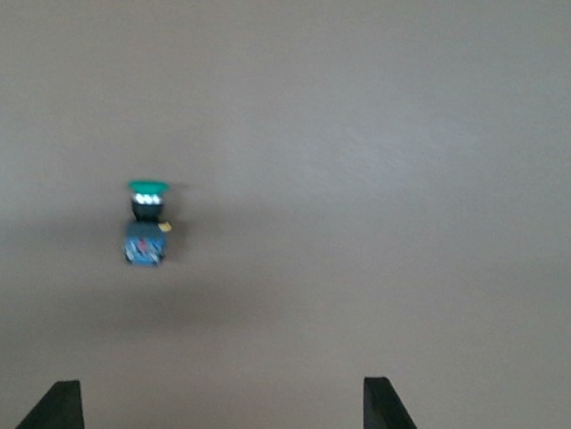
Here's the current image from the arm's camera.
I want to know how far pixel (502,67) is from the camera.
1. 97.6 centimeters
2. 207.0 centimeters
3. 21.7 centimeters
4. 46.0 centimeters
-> 4
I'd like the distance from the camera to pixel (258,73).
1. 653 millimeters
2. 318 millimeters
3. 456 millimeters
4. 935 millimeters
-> 3
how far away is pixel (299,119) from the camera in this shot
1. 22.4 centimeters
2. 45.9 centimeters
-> 2
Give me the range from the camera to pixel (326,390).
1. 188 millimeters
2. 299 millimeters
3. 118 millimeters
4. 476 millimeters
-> 4
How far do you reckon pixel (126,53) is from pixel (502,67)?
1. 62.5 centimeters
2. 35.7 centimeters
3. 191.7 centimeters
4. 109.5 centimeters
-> 2
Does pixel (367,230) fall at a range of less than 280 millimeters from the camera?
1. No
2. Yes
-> 1
